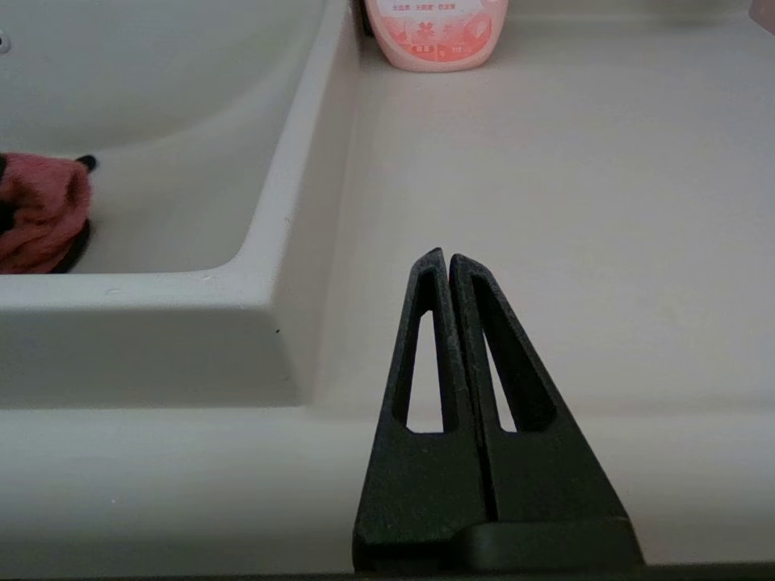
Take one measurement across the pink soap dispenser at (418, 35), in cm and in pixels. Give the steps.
Real size ≈ 9.2 cm
Edge pixels: (375, 35), (498, 35)
Size in the image = 498 - 375 = 123 px
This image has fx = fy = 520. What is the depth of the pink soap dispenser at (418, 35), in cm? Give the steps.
Depth = focal length × real size / size in the image = 520 × 9.2 / 123 = 38.9 cm
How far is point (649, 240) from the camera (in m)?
0.267
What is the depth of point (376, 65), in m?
0.407
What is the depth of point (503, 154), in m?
0.322
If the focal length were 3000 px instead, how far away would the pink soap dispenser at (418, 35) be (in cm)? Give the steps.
Depth = focal length × real size / size in the image = 3000 × 9.2 / 123 = 224.4 cm
